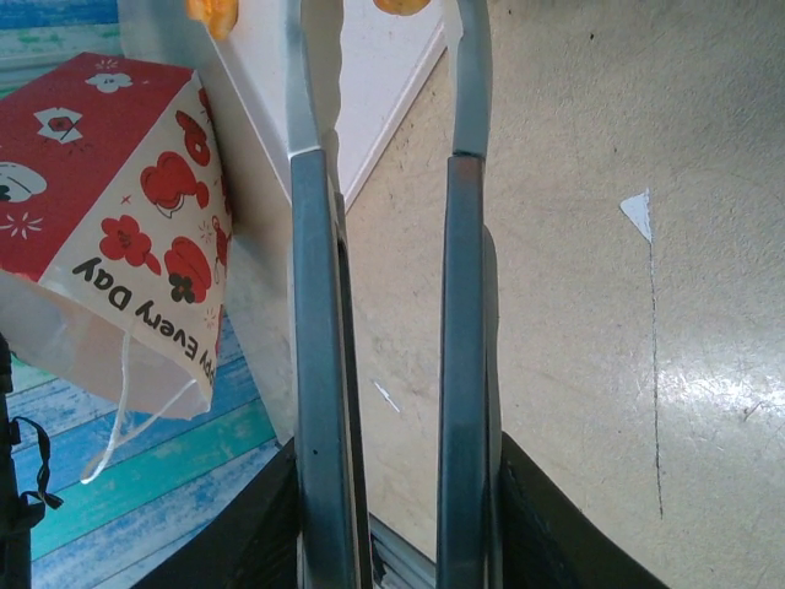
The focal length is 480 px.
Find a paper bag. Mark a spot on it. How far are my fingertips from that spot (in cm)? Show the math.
Where the fingertips would meet: pixel (400, 455), depth ≈ 9.6 cm
Paper bag: pixel (115, 221), depth ≈ 34.9 cm
Forward = object depth - fingertip depth = 34.9 - 9.6 = 25.3 cm
Right of the fingertips ≈ -20.4 cm
Down from the fingertips ≈ -8.4 cm
Total distance = sqrt(forward^2 + right^2 + down^2) = sqrt(25.3^2 + (-20.4)^2 + (-8.4)^2) = 33.6 cm
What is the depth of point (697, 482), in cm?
15.1
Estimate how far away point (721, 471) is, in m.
0.142
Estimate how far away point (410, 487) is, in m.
0.369
